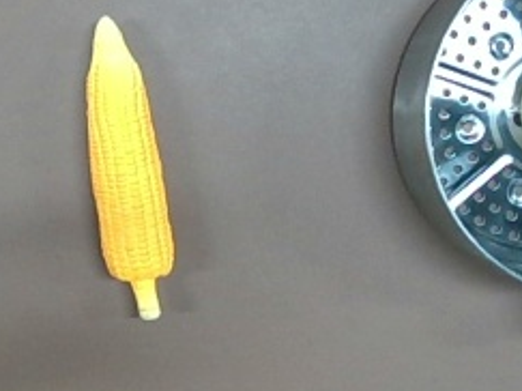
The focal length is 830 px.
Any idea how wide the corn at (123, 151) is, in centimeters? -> about 5 centimeters
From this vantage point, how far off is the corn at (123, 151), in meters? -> about 0.56 meters
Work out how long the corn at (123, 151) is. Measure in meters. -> about 0.21 meters
